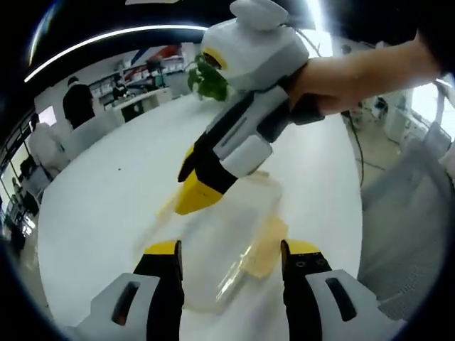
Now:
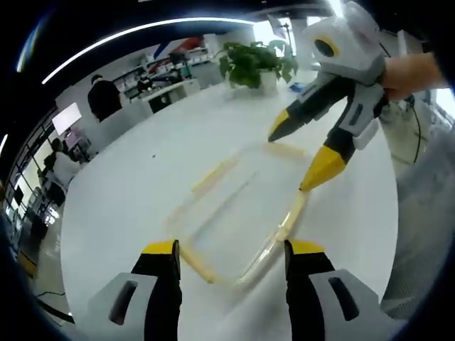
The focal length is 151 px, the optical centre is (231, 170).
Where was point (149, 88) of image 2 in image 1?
[124, 95]
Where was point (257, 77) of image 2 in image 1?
[224, 90]
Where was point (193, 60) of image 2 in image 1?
[168, 69]
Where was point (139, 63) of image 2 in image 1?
[116, 69]
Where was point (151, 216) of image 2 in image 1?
[118, 230]
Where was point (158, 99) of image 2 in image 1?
[131, 107]
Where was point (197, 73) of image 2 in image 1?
[170, 82]
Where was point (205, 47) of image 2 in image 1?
[181, 56]
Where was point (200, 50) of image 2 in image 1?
[177, 58]
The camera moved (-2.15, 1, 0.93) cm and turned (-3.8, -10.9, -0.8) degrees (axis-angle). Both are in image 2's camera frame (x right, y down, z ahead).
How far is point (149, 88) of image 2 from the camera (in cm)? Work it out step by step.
Match in image 1: (124, 95)
Lens distortion: too large to triangulate
Depth by eye ≈ 298.8 cm
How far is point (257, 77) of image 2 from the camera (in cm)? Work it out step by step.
Match in image 1: (224, 90)
Lens distortion: too large to triangulate
Depth by eye ≈ 56.4 cm
